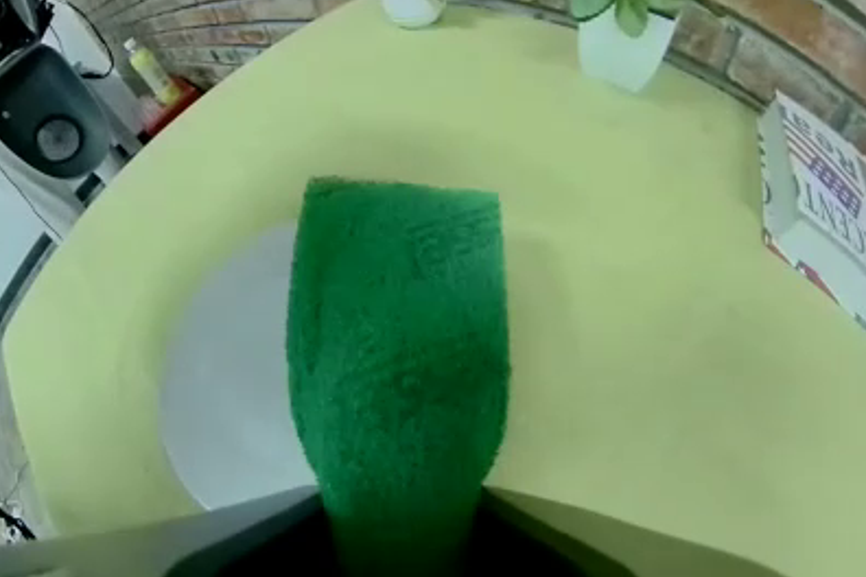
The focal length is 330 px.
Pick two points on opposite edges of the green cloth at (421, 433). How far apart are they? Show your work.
Physical size ~ 4.9 cm
Opposite edges: (298, 433), (504, 433)
Size in the image = 504 - 298 = 206 px
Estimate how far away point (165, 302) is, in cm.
18.3
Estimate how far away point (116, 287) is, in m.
0.20
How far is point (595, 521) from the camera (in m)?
0.07
